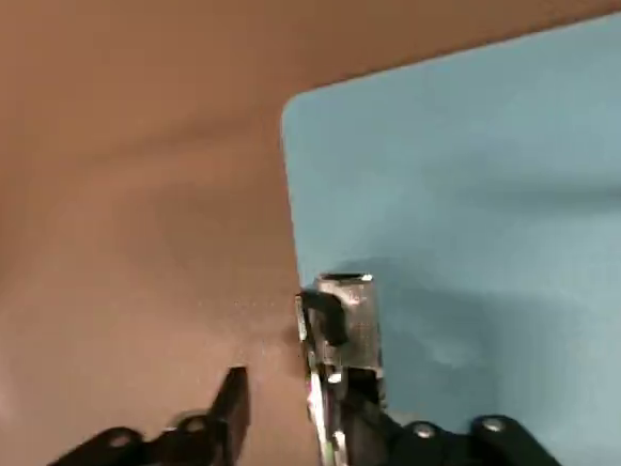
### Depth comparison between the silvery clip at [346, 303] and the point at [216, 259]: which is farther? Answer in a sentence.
From the camera's viewpoint, the farther of the silvery clip at [346, 303] and the point at [216, 259] is the point at [216, 259].

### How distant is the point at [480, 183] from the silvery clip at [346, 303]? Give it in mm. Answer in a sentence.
The real-world distance between the silvery clip at [346, 303] and the point at [480, 183] is approximately 58 mm.

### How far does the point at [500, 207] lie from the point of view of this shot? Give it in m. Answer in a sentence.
Along the camera's viewing axis, the point at [500, 207] is 0.130 m out.

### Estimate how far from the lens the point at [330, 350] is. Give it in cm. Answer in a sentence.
The point at [330, 350] sits 14.1 cm from the camera.

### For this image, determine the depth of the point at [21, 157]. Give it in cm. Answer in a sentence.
The point at [21, 157] sits 22.6 cm from the camera.

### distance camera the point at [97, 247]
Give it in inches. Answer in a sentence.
The point at [97, 247] is at a depth of 8.4 in.

